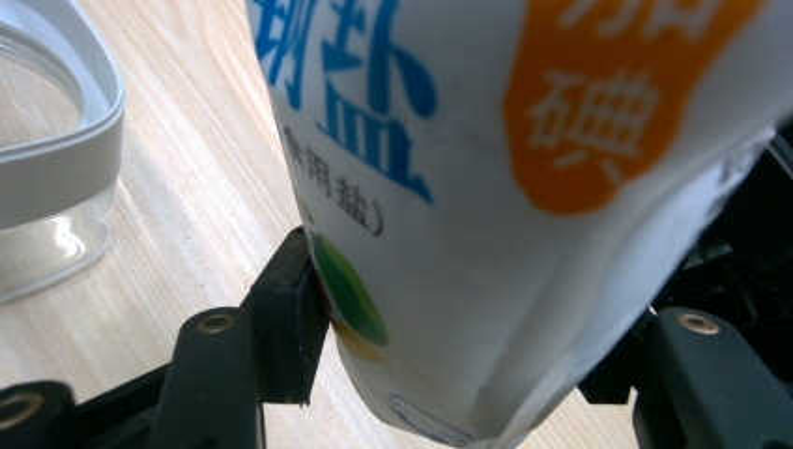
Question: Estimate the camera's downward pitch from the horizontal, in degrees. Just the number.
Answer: 45

